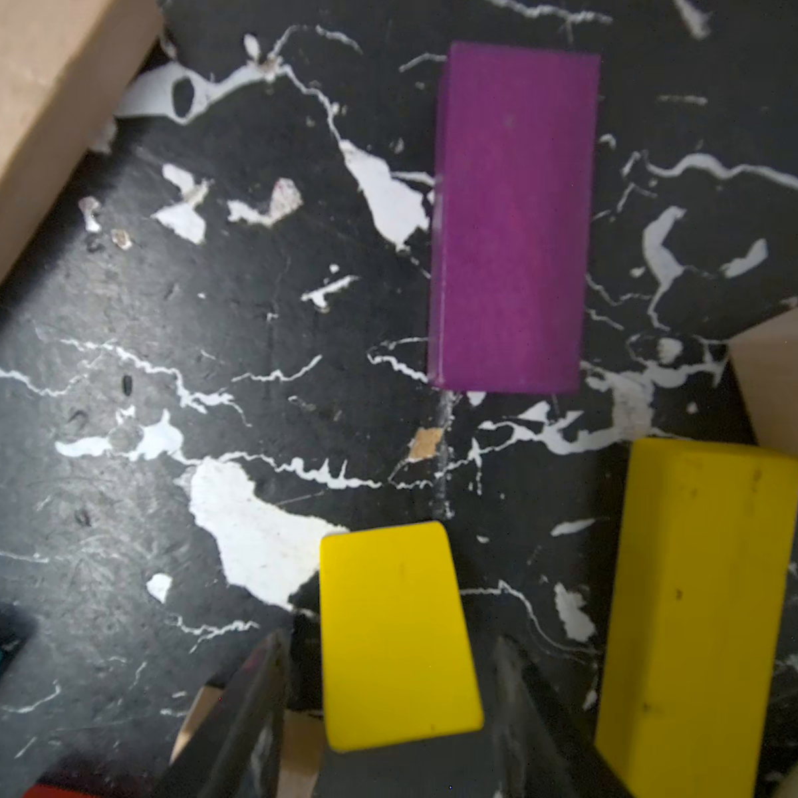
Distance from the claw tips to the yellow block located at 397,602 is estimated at 1.7 centimeters.
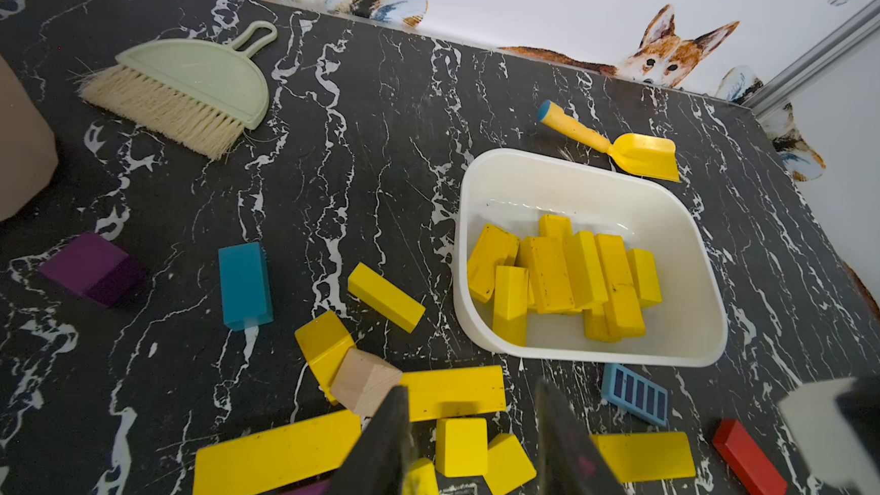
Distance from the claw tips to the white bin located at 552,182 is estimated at 25.7 centimeters.
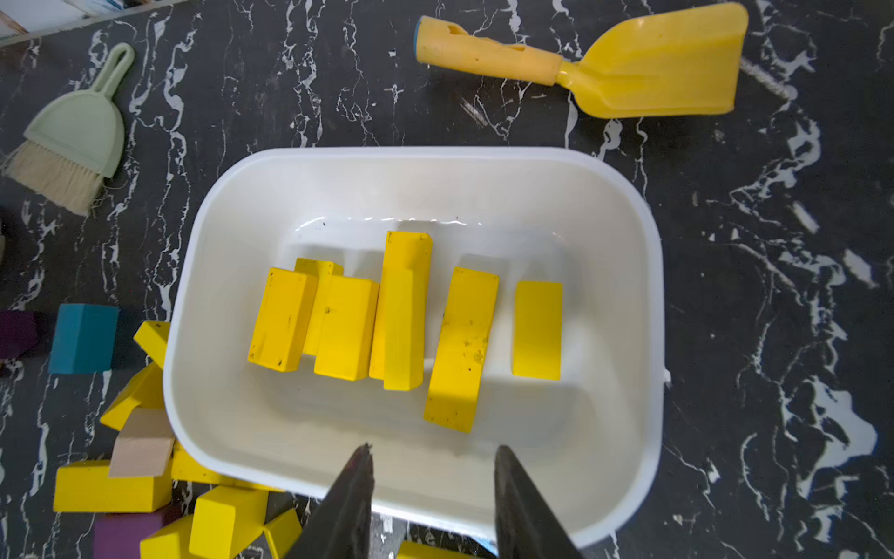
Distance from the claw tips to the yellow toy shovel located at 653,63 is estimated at 25.1 centimeters.
